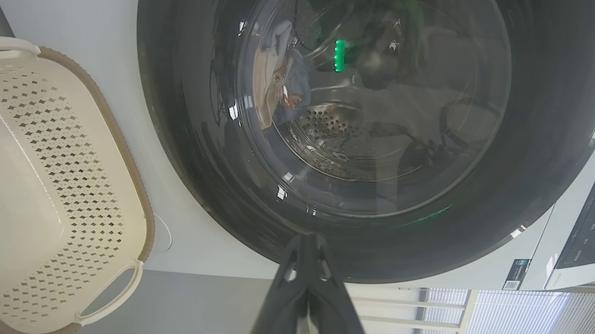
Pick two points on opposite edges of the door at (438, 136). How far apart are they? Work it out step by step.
Actual size ~ 44.3 cm
Opposite edges: (158, 136), (591, 136)
Apparent size = 591 - 158 = 433 px
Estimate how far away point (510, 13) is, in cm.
25.0
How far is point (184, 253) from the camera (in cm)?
49.5
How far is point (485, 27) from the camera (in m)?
0.271
